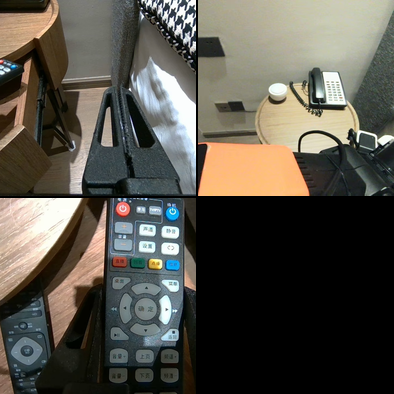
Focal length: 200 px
distance point (145, 202) to the black remote near (145, 247): 2 centimetres
farther item, the black remote near (145, 247) vs point (32, 244): Point (32, 244)
point (145, 202) depth estimate: 9 centimetres
distance camera to point (156, 383): 8 centimetres
point (161, 346) z distance from camera: 9 centimetres
point (69, 208) z distance from camera: 12 centimetres
viewer distance to point (57, 318): 24 centimetres
